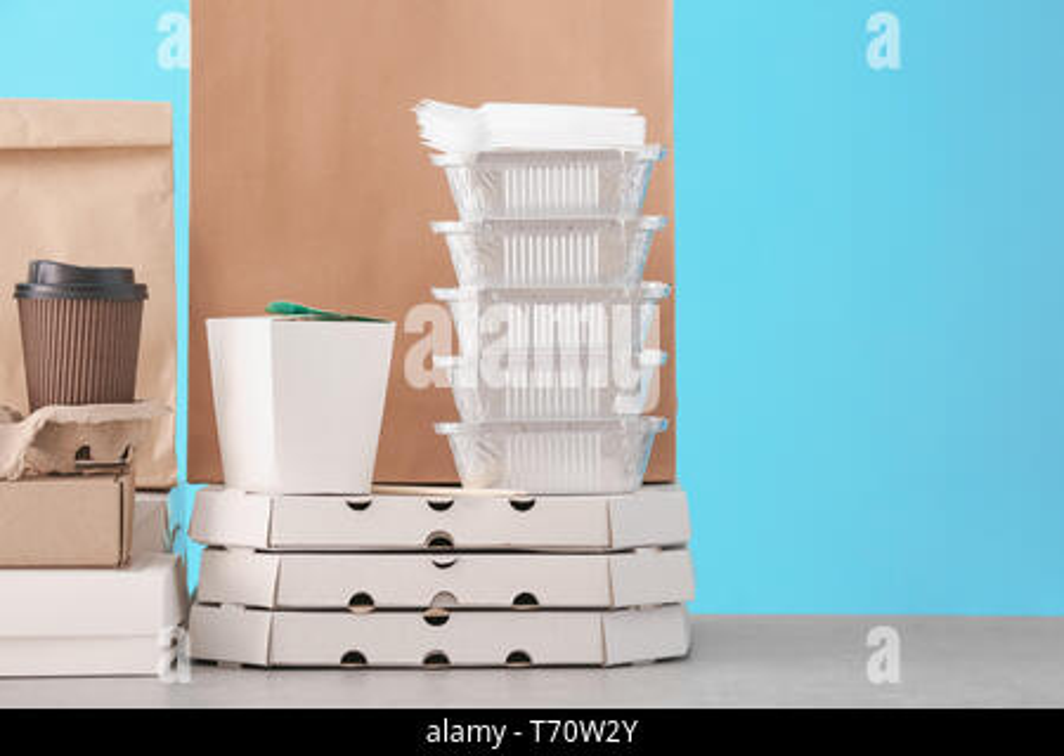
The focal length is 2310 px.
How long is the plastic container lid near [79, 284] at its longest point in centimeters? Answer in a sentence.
In the real world, the longest dimension of the plastic container lid near [79, 284] is about 9 centimeters.

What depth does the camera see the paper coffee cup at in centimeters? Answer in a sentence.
Relative to the camera, the paper coffee cup sits at a depth of 155 centimeters.

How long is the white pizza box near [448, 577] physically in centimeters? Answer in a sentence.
Based on the photo, the length of the white pizza box near [448, 577] is estimated at 33 centimeters.

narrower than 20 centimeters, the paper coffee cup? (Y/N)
Y

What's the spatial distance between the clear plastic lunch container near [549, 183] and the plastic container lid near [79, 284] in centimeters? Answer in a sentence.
The plastic container lid near [79, 284] lies at a distance from the clear plastic lunch container near [549, 183] of about 33 centimeters.

